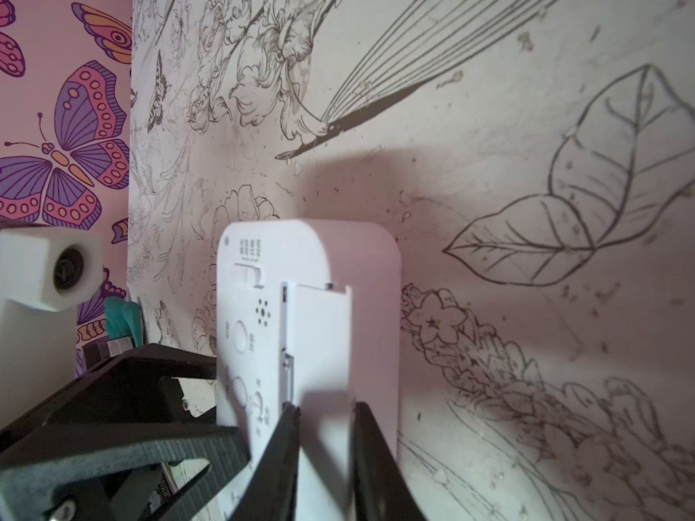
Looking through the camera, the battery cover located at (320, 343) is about 9.1 centimetres away.
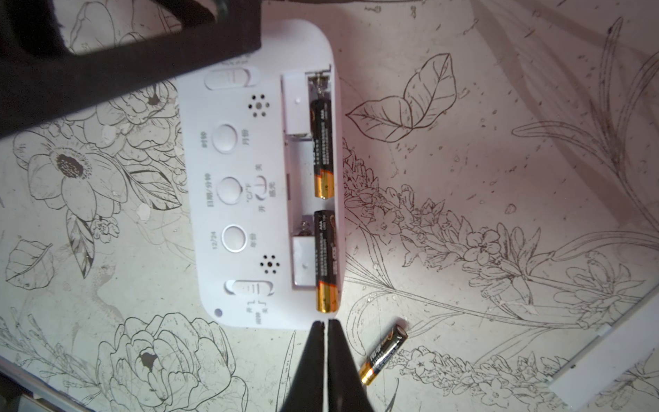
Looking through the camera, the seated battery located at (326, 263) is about 11.3 centimetres away.
